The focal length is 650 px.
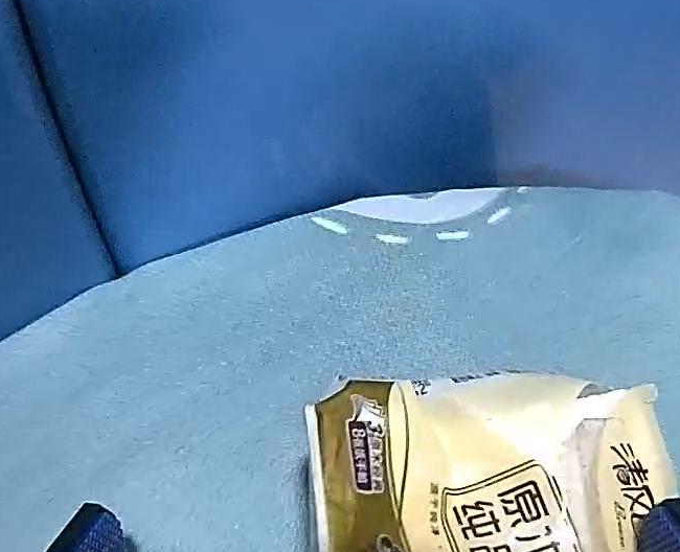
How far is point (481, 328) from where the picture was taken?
157 millimetres

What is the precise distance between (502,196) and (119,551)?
0.474ft

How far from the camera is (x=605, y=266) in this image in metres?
0.170

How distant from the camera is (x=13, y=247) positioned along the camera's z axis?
15.2 cm

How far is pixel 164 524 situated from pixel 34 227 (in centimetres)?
8.1

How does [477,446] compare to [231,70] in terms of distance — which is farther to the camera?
[231,70]

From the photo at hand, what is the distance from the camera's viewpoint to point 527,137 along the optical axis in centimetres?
23.5

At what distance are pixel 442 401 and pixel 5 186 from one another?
0.111 m

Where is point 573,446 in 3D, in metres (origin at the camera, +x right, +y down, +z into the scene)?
(0.040, 0.029, 0.103)

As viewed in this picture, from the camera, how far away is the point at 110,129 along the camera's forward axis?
0.147 metres

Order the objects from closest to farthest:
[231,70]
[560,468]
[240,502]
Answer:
[560,468]
[240,502]
[231,70]

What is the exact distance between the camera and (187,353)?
0.512ft

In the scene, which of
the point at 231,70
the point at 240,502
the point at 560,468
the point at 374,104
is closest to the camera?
the point at 560,468

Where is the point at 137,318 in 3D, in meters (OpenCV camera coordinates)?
(-0.053, 0.010, 0.164)

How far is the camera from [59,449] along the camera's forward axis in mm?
139

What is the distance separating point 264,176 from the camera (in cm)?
18.3

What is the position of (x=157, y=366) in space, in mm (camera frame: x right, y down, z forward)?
(-45, 22, 153)

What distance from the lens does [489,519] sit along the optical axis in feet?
0.318

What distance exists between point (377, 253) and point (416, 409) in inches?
2.95

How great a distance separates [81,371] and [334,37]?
107mm

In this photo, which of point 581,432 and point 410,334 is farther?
point 410,334

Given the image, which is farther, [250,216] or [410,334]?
[250,216]

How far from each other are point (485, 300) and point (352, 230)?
0.143 feet
